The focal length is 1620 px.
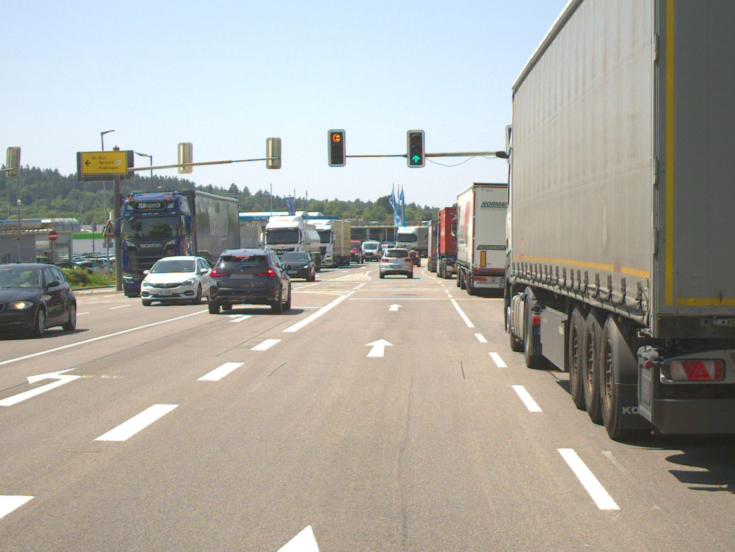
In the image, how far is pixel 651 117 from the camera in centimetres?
1103

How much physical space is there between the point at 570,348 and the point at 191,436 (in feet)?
19.2

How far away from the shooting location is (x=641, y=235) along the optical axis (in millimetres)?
11841

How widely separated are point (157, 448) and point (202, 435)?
0.90 m

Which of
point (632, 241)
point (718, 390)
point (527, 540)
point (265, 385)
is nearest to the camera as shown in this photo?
point (527, 540)

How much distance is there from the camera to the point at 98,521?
9.23 meters

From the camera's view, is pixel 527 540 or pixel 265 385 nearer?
pixel 527 540

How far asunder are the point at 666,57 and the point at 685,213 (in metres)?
1.07

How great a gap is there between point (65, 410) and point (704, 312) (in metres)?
7.35

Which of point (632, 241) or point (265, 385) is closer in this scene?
point (632, 241)

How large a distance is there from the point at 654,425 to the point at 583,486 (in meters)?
1.70

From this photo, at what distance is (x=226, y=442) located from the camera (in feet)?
42.8

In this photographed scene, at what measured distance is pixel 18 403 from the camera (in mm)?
15900

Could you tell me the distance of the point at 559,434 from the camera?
1388 centimetres

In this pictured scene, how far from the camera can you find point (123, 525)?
29.9 feet

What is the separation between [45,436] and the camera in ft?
43.2

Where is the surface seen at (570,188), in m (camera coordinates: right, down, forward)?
(2.20, -0.94, 17.57)

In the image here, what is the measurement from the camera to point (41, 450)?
1234 centimetres

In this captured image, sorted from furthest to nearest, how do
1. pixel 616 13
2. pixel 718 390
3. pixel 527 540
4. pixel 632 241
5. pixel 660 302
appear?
pixel 616 13 → pixel 632 241 → pixel 660 302 → pixel 718 390 → pixel 527 540

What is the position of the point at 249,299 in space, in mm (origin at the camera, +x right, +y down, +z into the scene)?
(-2962, 582, 40654)

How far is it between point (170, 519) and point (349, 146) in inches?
2013

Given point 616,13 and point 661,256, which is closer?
point 661,256

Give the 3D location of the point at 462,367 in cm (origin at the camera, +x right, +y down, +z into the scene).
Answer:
(125, 121, 2138)
